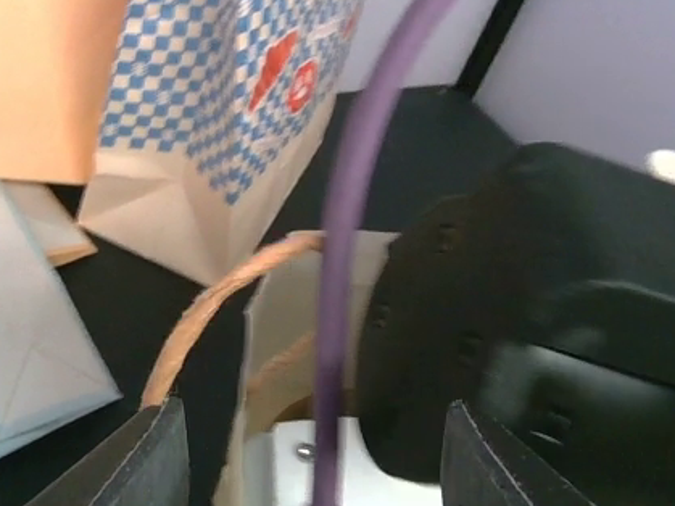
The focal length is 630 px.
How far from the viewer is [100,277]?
1.733 ft

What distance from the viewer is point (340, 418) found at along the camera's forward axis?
0.449ft

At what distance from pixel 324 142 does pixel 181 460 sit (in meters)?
0.69

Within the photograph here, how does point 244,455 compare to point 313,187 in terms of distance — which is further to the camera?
point 313,187

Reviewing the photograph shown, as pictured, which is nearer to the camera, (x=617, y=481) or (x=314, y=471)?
(x=617, y=481)

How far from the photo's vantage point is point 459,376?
11.1 cm

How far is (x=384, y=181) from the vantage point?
749mm

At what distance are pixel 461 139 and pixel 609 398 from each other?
79.7cm

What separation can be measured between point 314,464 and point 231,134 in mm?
350

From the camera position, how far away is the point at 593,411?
0.11 meters

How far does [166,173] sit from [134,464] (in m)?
0.48

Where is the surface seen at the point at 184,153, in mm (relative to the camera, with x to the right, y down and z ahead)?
(-129, -83, 522)

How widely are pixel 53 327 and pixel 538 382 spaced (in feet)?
1.37

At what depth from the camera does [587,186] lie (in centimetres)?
10.7

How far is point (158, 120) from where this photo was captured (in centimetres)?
49.2

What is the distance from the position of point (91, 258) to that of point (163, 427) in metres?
0.49

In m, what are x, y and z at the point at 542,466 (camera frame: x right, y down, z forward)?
(0.023, 0.024, 0.073)

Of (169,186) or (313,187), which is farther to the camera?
(313,187)

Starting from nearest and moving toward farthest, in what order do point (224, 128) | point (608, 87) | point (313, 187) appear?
point (224, 128) < point (313, 187) < point (608, 87)

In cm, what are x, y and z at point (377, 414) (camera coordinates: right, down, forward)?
(0.8, 3.3, 13.3)

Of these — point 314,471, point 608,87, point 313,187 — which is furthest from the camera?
point 608,87

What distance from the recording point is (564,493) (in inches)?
2.65

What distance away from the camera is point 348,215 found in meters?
0.13
